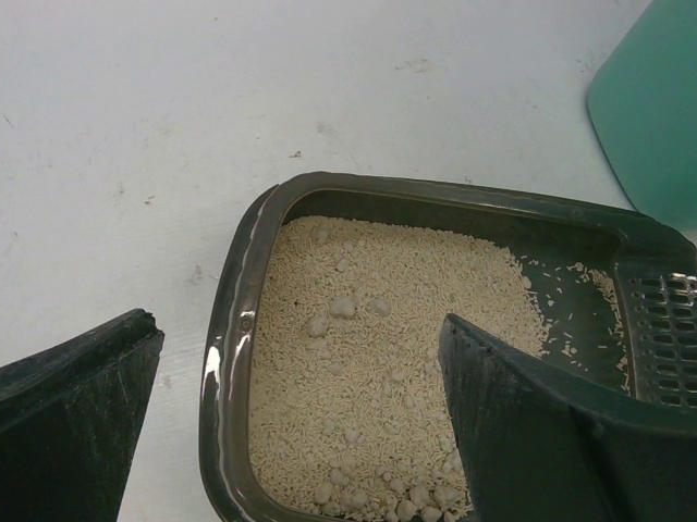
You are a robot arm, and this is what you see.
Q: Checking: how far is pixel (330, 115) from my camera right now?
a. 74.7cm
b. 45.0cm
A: b
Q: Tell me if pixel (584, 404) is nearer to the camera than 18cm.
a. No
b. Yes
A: b
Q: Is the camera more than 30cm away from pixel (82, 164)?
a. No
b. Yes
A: b
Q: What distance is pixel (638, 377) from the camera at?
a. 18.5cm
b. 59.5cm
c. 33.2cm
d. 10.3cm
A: c
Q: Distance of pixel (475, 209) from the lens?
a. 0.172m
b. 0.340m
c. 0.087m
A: b
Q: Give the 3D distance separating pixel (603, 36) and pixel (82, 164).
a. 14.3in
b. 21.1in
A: b
